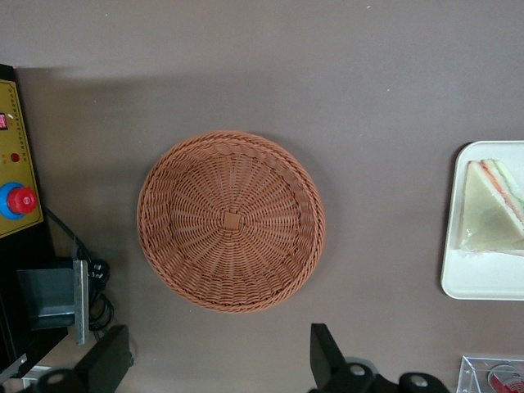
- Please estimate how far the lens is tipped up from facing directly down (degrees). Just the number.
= 13
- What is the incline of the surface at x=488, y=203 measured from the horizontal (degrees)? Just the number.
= 20
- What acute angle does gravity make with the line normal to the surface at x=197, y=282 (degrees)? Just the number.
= 46
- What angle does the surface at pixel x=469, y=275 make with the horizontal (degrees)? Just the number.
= 1
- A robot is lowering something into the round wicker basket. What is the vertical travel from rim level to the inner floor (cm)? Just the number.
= 4.5
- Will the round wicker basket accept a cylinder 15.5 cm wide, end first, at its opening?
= yes
